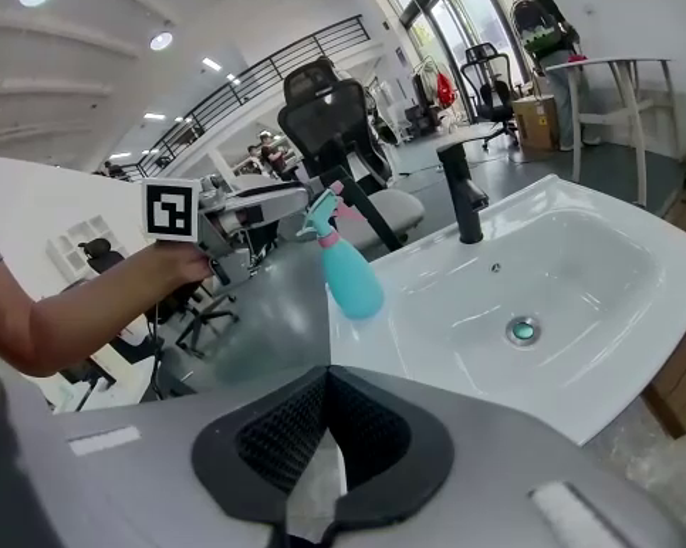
(1) Give the pixel coordinates of a can.
Solution: No can in view.
